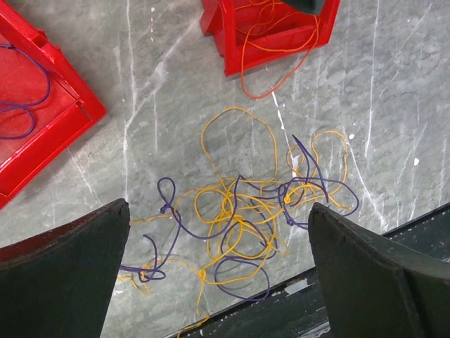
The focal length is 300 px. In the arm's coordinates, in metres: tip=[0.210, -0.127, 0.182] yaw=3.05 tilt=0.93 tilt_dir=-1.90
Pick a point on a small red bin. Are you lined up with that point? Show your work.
Small red bin: at (3, 77)
Where the gripper would land if it went straight down: (176, 188)
Offset right in the picture ≈ -0.153 m
Offset up in the picture ≈ 0.098 m
Picture right, in the arm's axes = (cos(yaw), sin(yaw)) = (cos(3.05), sin(3.05)) = (-0.996, 0.091)
Picture up, in the arm's axes = (-sin(yaw), cos(yaw)) = (-0.091, -0.996)
Move = offset right × picture right + offset up × picture up = -0.153 × (-0.996, 0.091) + 0.098 × (-0.091, -0.996) = (0.143, -0.112) m
Goal = tip + move = (0.210, -0.127) + (0.143, -0.112) = (0.353, -0.239) m
Length of the move = √(0.143² + (-0.112)²) = 0.182 m
Lined up (within 0.02 m)? 0.182 ≥ 0.02, so no
